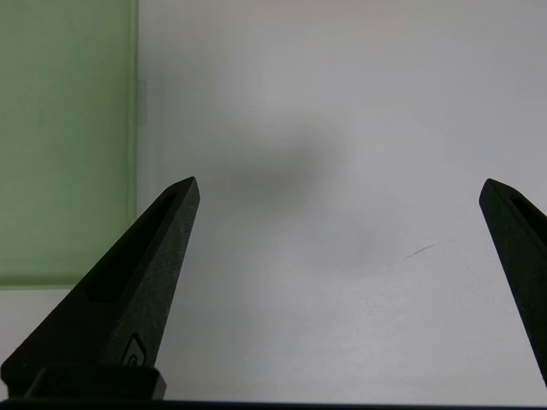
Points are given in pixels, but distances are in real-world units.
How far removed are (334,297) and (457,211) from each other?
0.11m

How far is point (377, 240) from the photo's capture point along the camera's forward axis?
0.26 meters

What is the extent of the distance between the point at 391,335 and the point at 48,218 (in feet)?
0.82

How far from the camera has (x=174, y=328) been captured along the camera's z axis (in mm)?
260

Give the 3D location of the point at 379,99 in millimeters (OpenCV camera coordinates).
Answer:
(78, -77, 265)

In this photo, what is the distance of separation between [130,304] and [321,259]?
198 millimetres

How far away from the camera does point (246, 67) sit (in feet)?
0.87

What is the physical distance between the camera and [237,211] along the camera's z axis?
0.26 metres

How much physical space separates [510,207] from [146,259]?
0.09 m

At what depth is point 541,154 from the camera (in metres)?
0.26

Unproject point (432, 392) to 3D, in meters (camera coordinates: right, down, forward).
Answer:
(0.116, 0.136, 0.257)

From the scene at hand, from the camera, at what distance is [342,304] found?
26.0 cm

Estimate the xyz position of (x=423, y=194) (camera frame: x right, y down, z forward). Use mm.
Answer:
(110, -8, 262)

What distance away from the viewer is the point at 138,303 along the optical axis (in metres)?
0.08

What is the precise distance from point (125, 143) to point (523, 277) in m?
0.25

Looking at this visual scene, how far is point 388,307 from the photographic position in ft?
0.85

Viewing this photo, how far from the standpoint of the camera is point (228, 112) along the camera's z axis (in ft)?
0.87

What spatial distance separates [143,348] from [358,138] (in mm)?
218
